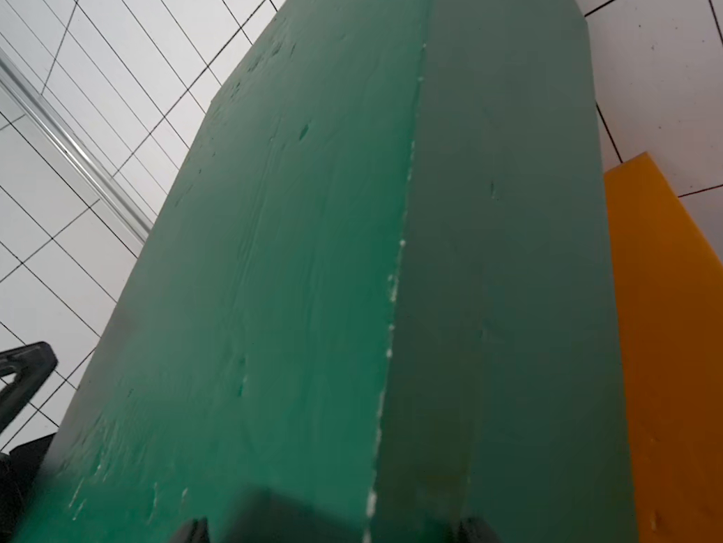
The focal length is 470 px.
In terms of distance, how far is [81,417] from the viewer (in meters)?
0.232

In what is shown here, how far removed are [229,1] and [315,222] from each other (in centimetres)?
43.2

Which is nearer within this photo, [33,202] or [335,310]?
[335,310]

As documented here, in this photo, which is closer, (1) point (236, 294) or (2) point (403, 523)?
(2) point (403, 523)

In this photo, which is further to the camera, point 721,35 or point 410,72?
point 721,35

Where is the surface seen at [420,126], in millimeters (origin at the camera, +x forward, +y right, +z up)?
(124, 15, 35)

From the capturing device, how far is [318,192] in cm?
14.6

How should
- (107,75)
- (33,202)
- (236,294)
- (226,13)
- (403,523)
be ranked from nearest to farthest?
(403,523)
(236,294)
(226,13)
(107,75)
(33,202)

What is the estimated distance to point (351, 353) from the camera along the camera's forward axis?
10.2 cm

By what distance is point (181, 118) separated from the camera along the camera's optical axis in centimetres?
62.2

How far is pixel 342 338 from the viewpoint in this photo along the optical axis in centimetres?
10.7

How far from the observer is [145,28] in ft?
1.807

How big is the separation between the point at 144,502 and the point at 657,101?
1.349ft

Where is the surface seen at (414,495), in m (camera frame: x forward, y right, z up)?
(0.086, 0.009, -0.038)

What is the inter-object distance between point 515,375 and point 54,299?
812 millimetres

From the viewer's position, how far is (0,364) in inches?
7.84

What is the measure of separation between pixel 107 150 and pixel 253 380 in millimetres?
771

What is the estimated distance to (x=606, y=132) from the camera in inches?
15.66

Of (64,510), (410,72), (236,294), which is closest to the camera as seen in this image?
(410,72)

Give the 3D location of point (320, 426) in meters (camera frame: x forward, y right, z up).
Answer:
(0.097, -0.009, -0.030)

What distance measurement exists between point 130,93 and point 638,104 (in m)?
0.604

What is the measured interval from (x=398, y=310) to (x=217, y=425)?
0.064 meters

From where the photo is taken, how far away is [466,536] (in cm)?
8.5
